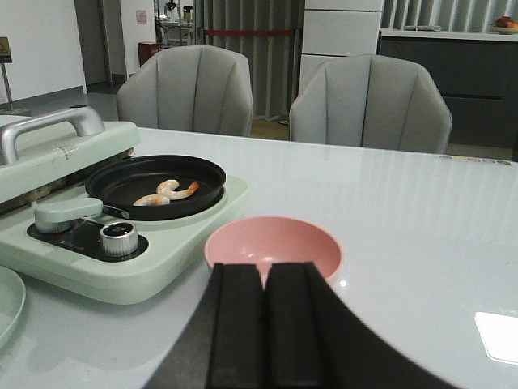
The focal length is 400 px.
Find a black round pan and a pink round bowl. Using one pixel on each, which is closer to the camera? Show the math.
Black round pan: at (154, 185), depth: about 51.9 cm
Pink round bowl: at (275, 247), depth: about 41.9 cm
Depths: 41.9 < 51.9
Answer: pink round bowl
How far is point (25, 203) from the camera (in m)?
0.45
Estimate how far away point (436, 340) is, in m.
0.36
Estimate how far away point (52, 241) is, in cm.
37.5
